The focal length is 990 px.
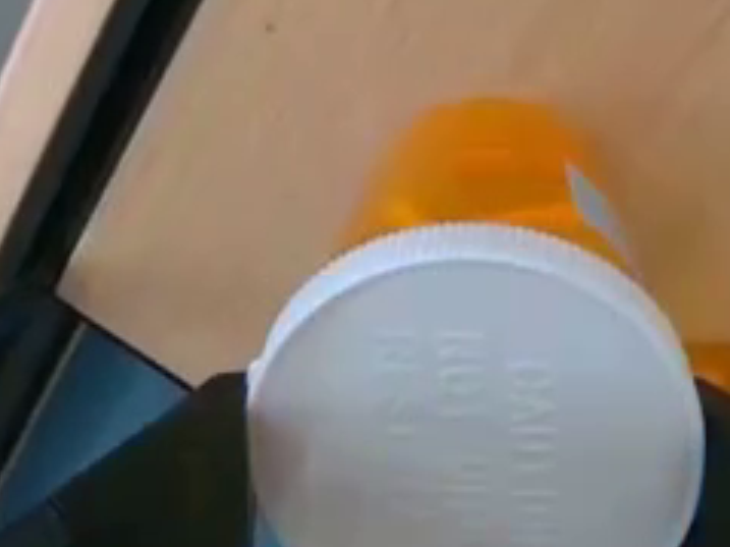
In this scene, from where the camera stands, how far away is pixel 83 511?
7.2 cm

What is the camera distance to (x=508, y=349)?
0.300 ft

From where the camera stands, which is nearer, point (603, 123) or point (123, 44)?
point (603, 123)

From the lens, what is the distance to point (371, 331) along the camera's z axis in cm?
9.3

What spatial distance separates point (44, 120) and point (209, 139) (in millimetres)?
59

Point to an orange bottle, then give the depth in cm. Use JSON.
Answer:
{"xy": [478, 423], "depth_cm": 9.4}

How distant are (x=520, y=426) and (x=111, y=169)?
115 mm

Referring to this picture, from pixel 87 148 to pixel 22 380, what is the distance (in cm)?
7.0

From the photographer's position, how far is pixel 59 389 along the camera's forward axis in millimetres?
247

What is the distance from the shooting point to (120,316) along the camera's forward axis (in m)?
0.182

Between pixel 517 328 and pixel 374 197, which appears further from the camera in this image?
pixel 374 197

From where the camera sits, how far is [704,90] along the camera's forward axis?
0.479 ft

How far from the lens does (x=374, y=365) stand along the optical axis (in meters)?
0.094

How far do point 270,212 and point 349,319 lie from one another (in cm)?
7.9

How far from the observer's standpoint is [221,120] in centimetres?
16.4

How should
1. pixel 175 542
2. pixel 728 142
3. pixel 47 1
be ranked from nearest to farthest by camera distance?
pixel 175 542 < pixel 728 142 < pixel 47 1

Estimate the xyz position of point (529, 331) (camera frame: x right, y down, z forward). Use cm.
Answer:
(1.5, 0.5, 9.1)

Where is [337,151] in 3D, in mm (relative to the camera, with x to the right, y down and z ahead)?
(-4, -20, 162)
